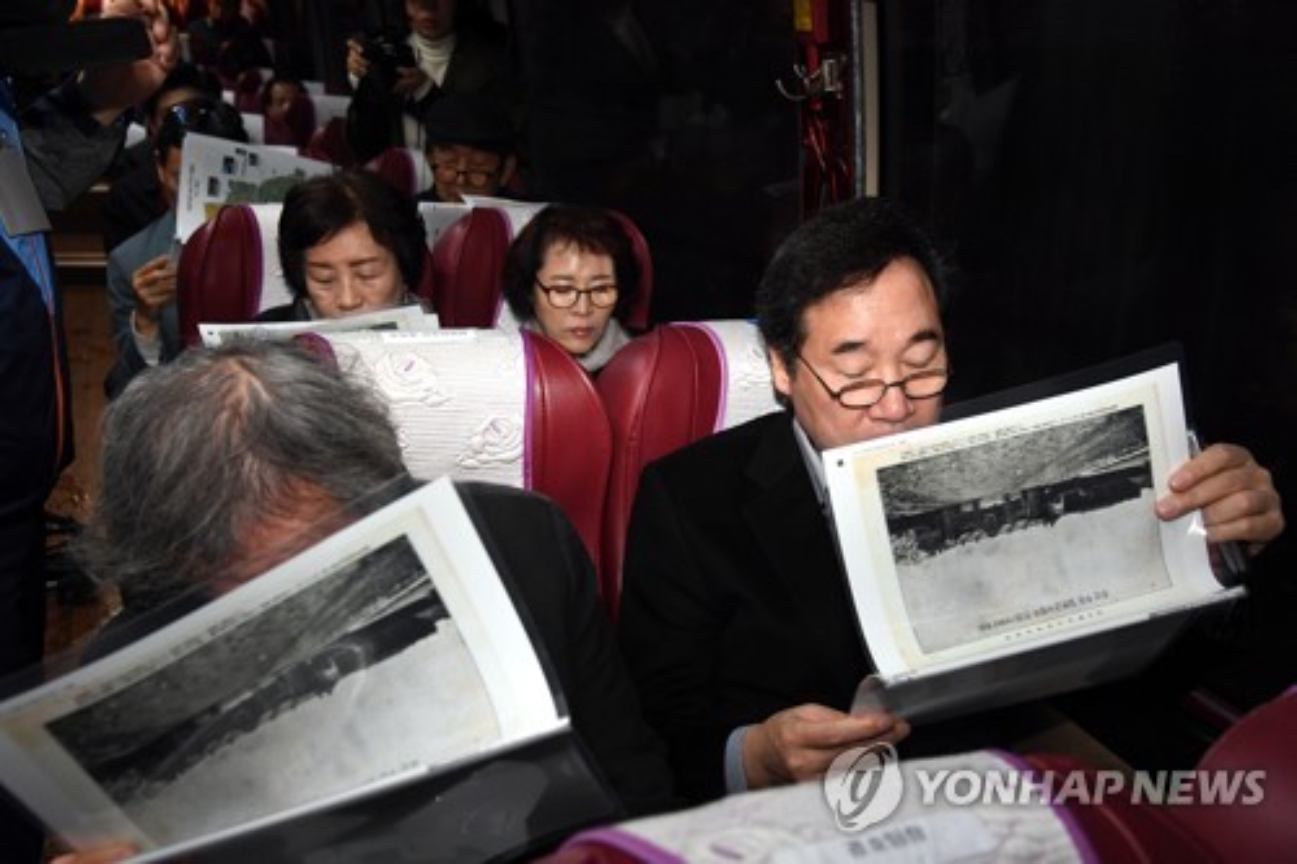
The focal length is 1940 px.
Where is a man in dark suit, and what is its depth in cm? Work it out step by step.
Pixel: (769, 522)
Edge pixels: (670, 756), (940, 263)
Apparent size = √((940 - 670)² + (756 - 263)²) = 562 px
Real size ≈ 55.0 cm
Depth = focal length · real size / apparent size = 1940 · 55.0 / 562 = 189.9 cm
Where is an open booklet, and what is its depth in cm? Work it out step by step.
Pixel: (1023, 543)
Edge pixels: (862, 626), (1189, 450)
Apparent size = √((1189 - 862)² + (626 - 450)²) = 371 px
Real size ≈ 30.7 cm
Depth = focal length · real size / apparent size = 1940 · 30.7 / 371 = 160.5 cm
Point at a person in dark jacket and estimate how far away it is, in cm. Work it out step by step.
Pixel: (309, 491)
Edge pixels: (107, 413), (657, 740)
Apparent size = √((657 - 107)² + (740 - 413)²) = 640 px
Real size ≈ 50.6 cm
Depth = focal length · real size / apparent size = 1940 · 50.6 / 640 = 153.4 cm
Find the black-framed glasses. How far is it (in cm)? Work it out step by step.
Pixel: (880, 387)
Edge pixels: (821, 385), (945, 385)
Apparent size = 945 - 821 = 124 px
Real size ≈ 11.9 cm
Depth = focal length · real size / apparent size = 1940 · 11.9 / 124 = 186.2 cm
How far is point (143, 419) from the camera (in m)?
1.548
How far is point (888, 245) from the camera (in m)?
1.910
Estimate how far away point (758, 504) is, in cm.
194.1
